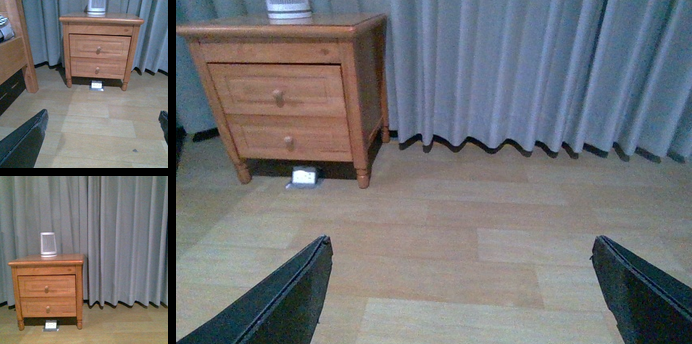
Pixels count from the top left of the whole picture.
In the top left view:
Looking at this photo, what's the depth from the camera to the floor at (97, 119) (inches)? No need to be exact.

32 in

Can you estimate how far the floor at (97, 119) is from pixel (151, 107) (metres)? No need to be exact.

0.38 m

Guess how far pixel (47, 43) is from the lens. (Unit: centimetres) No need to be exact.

118 cm

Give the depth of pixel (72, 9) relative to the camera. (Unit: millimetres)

1003 mm

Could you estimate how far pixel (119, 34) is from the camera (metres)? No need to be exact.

0.81 m

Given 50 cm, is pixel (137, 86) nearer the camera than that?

No

